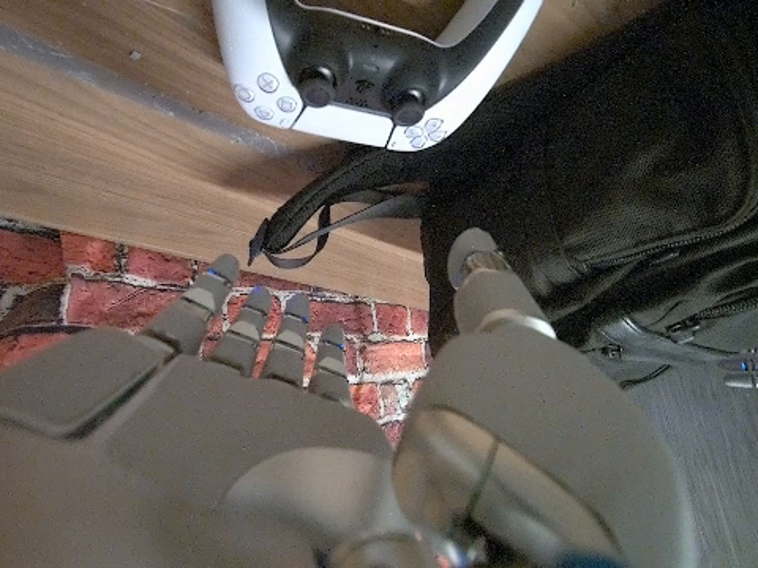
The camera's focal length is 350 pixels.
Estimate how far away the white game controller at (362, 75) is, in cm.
18.3
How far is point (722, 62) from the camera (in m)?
0.162
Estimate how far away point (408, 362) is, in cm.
71.1
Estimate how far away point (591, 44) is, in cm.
21.3
